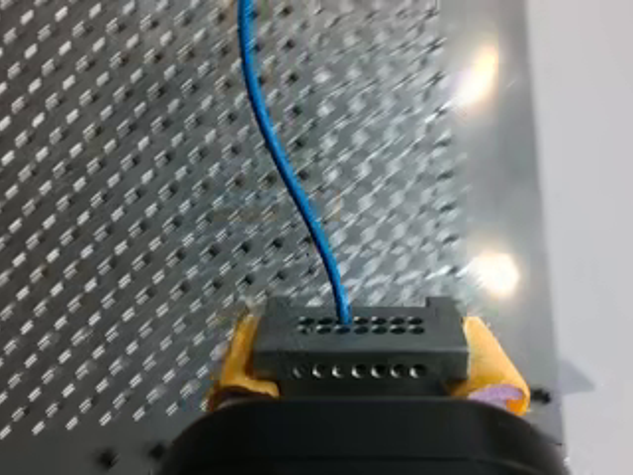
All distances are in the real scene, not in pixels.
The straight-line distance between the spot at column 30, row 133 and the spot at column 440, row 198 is 25 centimetres.
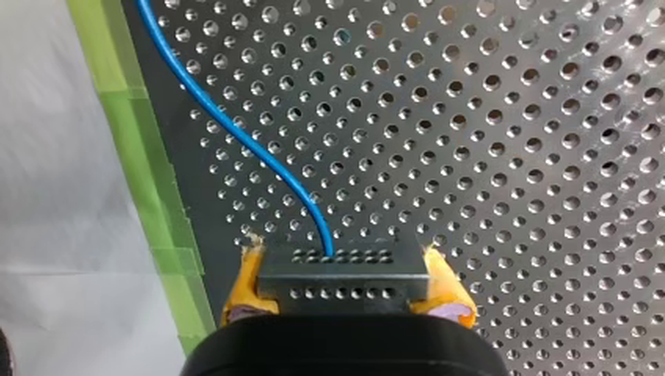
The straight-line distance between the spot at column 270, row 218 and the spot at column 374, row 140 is 10 centimetres.
